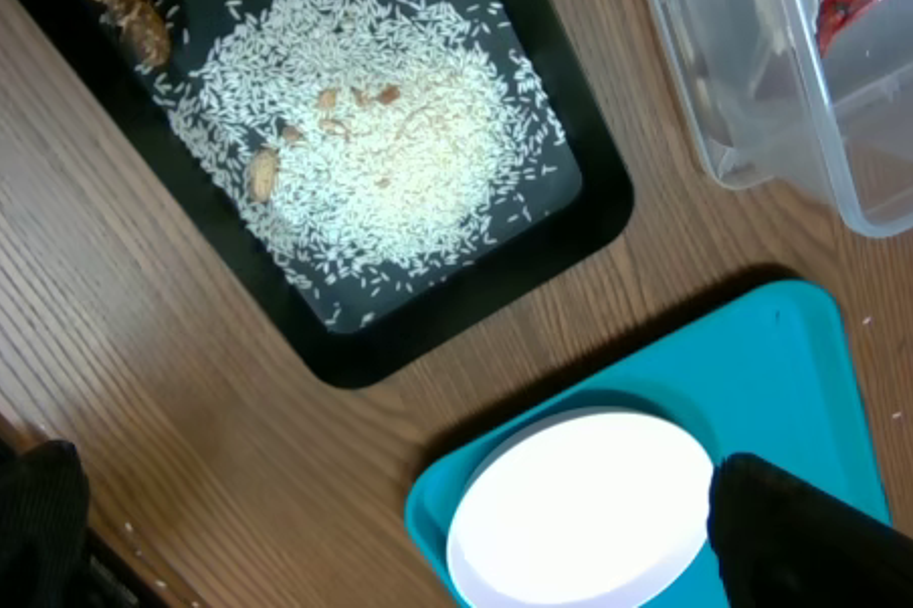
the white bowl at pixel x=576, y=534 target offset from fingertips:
Right 0.120 meters / down 0.309 meters / forward 0.251 meters
